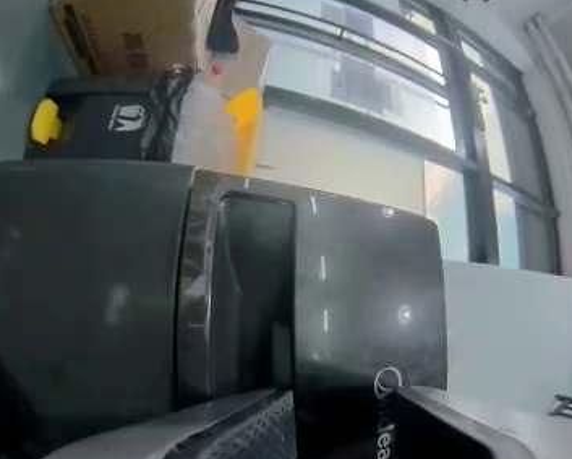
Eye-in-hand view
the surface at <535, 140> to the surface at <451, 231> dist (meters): 3.07
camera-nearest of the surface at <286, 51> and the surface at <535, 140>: surface at <286, 51>
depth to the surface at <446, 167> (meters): 1.85
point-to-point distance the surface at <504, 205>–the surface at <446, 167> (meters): 0.98
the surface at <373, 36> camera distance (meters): 1.94
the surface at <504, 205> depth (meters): 2.00
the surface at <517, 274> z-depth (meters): 1.32
